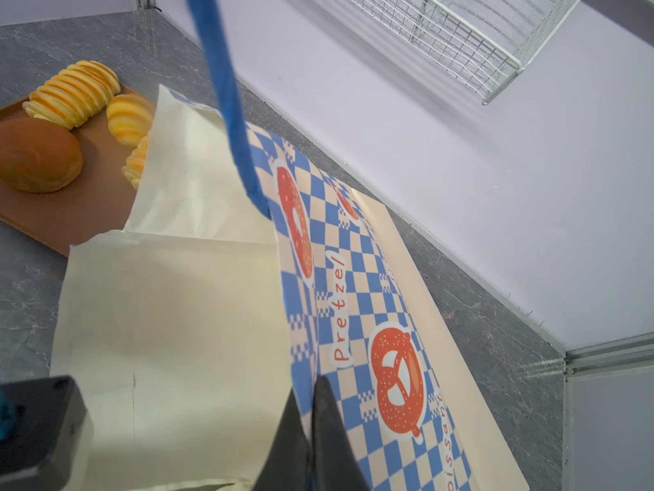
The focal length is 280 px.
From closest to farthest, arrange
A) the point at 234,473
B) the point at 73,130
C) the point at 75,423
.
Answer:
the point at 75,423, the point at 234,473, the point at 73,130

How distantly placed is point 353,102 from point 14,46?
0.58 meters

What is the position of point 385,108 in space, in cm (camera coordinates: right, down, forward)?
(10.4, -23.3, 49.9)

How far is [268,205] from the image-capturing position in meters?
0.09

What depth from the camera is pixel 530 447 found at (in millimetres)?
422

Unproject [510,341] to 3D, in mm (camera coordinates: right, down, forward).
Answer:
(317, 156, 507)

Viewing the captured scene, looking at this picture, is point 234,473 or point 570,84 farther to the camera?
point 570,84

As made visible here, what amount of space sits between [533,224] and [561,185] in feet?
0.24

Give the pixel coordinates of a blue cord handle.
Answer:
(228, 106)

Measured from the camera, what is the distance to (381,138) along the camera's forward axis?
1.744 feet

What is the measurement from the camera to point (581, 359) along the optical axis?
21.81 inches

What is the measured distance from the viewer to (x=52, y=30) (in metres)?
0.46

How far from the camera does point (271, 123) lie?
0.55m

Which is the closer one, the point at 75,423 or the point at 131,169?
the point at 75,423

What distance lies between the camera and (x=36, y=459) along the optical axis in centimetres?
8.4

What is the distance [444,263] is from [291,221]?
499 millimetres

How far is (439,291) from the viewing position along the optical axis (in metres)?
0.50

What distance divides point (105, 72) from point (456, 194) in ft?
2.06
